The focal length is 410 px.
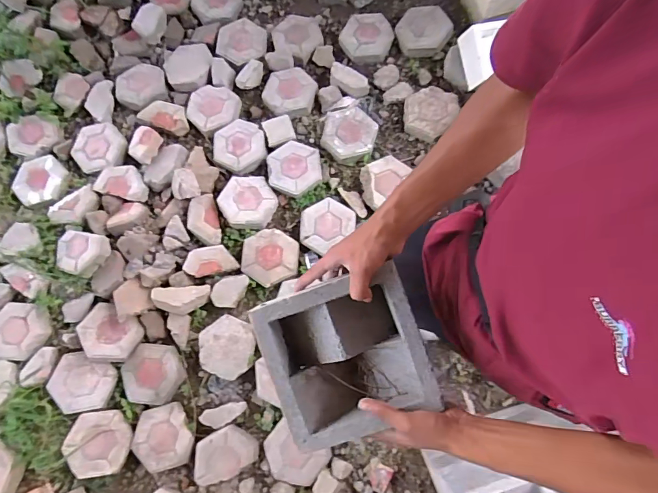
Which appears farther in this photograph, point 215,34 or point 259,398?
point 215,34

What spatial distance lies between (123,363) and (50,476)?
15.86 inches

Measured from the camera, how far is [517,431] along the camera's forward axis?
0.479 meters

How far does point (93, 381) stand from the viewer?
1.379 m

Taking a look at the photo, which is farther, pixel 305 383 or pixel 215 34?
pixel 215 34

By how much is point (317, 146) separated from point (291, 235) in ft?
1.192

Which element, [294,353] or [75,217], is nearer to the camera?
[294,353]

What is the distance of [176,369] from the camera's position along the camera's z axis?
142.0 centimetres

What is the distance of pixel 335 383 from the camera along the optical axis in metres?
0.557

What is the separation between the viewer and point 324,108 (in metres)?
1.643

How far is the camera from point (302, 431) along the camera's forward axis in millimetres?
531

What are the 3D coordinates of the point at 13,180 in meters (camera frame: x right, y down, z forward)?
(-1.252, -0.264, 1.588)

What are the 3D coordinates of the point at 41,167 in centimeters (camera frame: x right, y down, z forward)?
(-111.3, -30.9, 155.7)

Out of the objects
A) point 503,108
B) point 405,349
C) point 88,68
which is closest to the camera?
point 503,108

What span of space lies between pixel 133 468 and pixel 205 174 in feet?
3.474

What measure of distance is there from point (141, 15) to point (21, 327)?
4.221 ft

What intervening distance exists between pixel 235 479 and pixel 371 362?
1048 millimetres

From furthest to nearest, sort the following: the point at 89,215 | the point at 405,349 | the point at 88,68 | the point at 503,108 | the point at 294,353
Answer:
the point at 88,68
the point at 89,215
the point at 294,353
the point at 405,349
the point at 503,108

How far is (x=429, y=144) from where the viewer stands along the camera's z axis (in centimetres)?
161.7

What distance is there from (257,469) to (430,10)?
6.101ft

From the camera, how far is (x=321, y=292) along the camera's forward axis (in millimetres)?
528

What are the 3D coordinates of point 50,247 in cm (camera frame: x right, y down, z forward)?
(-103.0, 0.3, 148.7)

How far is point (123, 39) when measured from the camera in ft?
5.497
